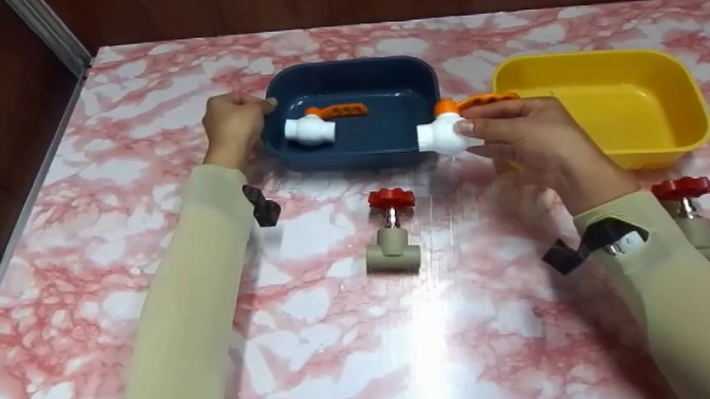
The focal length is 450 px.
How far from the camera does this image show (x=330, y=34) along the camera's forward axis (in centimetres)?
76.2

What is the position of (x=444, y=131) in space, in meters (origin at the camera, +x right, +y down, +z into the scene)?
(0.098, -0.075, 0.487)

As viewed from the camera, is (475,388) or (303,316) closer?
(475,388)

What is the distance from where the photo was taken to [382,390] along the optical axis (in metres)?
0.509

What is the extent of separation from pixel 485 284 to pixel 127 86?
0.666m

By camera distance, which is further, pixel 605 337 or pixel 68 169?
pixel 68 169

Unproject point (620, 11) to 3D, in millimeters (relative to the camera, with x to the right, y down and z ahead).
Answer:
(427, -302, 714)

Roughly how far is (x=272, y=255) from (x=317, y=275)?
0.067m

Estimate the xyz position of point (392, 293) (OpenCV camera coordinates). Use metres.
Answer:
(0.045, 0.112, 0.553)

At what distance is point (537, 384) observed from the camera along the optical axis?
0.497m

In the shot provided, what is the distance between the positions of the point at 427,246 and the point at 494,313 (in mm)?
107

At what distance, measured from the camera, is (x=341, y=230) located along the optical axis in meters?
0.596

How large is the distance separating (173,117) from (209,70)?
0.108 m

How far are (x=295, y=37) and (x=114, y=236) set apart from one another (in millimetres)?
435

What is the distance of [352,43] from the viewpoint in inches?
29.39

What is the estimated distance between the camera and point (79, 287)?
0.601 metres

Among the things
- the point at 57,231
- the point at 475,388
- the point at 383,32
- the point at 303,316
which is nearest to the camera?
the point at 475,388

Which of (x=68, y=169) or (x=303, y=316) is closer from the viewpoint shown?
(x=303, y=316)

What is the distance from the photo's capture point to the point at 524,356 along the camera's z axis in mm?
510

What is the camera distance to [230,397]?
0.522m

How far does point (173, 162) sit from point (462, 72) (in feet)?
1.548

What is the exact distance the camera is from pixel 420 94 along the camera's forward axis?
66.1cm

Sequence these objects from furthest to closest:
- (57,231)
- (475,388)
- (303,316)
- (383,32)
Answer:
(383,32)
(57,231)
(303,316)
(475,388)
